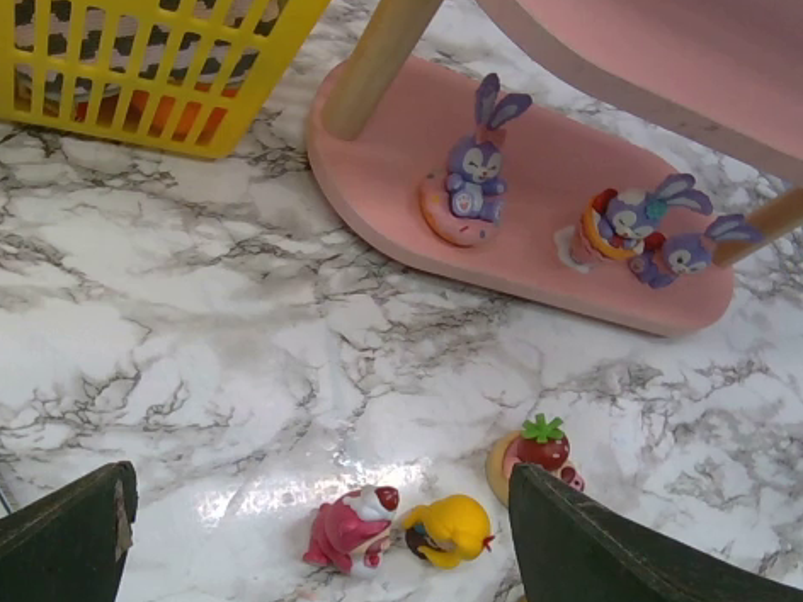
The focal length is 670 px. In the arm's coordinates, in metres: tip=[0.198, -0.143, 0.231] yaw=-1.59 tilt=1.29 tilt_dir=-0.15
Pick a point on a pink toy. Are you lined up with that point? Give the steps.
Pink toy: pixel (349, 529)
Spot straight below the gripper: (163, 586)
Error right in the image ≈ 0.082 m
Error up in the image ≈ 0.026 m
Image right, in the arm's axes = (cos(yaw), sin(yaw)) = (cos(-1.59), sin(-1.59)) = (-0.019, -1.000)
Image up, in the arm's axes = (-sin(yaw), cos(yaw)) = (1.000, -0.019)
Move = error right × image right + error up × image up = 0.082 × (-0.019, -1.000) + 0.026 × (1.000, -0.019) = (0.024, -0.082) m
Target = tip + move = (0.198, -0.143) + (0.024, -0.082) = (0.222, -0.225) m
Length of the move = √(0.024² + (-0.082)²) = 0.085 m
Lined up (within 0.02 m)? 0.085 ≥ 0.02, so no
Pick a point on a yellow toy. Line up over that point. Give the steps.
Yellow toy: pixel (448, 533)
Spot straight below the gripper: (163, 586)
Error right in the image ≈ 0.141 m
Error up in the image ≈ 0.029 m
Image right, in the arm's axes = (cos(yaw), sin(yaw)) = (cos(-1.59), sin(-1.59)) = (-0.019, -1.000)
Image up, in the arm's axes = (-sin(yaw), cos(yaw)) = (1.000, -0.019)
Move = error right × image right + error up × image up = 0.141 × (-0.019, -1.000) + 0.029 × (1.000, -0.019) = (0.026, -0.142) m
Target = tip + move = (0.198, -0.143) + (0.026, -0.142) = (0.224, -0.285) m
Length of the move = √(0.026² + (-0.142)²) = 0.144 m
Lined up to begin with (within 0.02 m)? 0.144 ≥ 0.02, so no
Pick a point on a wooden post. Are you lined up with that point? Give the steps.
Wooden post: pixel (383, 41)
Spot straight below the gripper: (163, 586)
Error right in the image ≈ 0.075 m
Error up in the image ≈ 0.289 m
Image right, in the arm's axes = (cos(yaw), sin(yaw)) = (cos(-1.59), sin(-1.59)) = (-0.019, -1.000)
Image up, in the arm's axes = (-sin(yaw), cos(yaw)) = (1.000, -0.019)
Move = error right × image right + error up × image up = 0.075 × (-0.019, -1.000) + 0.289 × (1.000, -0.019) = (0.288, -0.080) m
Target = tip + move = (0.198, -0.143) + (0.288, -0.080) = (0.486, -0.223) m
Length of the move = √(0.288² + (-0.080)²) = 0.299 m
Lined up (within 0.02 m)? 0.299 ≥ 0.02, so no
